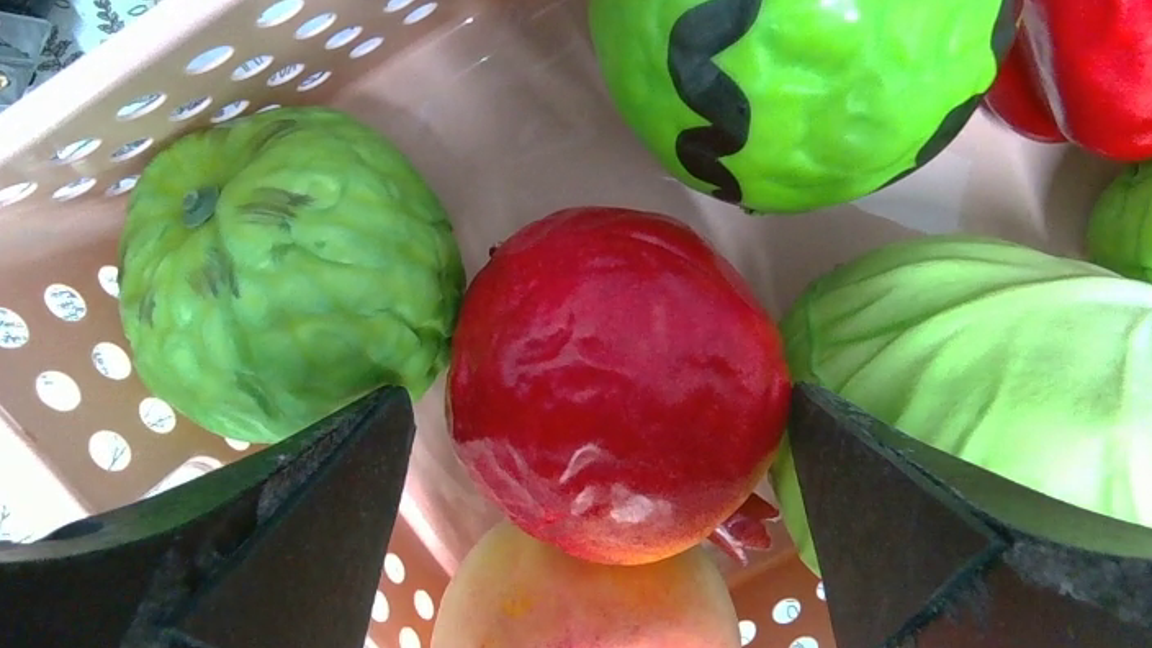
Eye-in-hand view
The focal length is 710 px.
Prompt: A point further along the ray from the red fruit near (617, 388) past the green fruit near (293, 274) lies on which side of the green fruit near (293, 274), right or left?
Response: left

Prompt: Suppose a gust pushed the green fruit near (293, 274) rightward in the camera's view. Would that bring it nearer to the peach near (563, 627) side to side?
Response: yes

